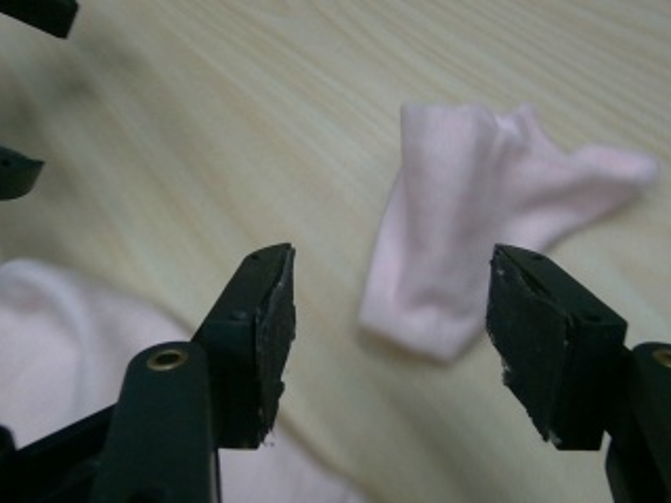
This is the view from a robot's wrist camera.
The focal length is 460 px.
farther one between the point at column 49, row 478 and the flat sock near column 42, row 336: the flat sock near column 42, row 336
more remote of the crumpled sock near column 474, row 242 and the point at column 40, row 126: the point at column 40, row 126
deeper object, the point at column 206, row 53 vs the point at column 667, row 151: the point at column 206, row 53
